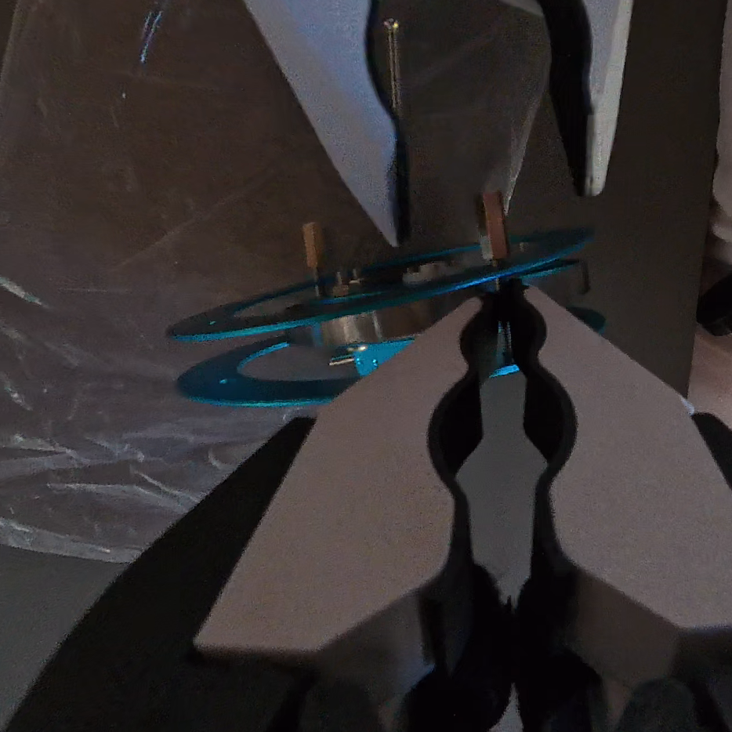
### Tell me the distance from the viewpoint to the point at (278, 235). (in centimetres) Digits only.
24.6

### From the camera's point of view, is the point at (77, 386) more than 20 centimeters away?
yes

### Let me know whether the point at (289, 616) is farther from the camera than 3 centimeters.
yes

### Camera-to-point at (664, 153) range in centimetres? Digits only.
23.2

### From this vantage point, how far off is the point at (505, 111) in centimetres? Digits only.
23.3

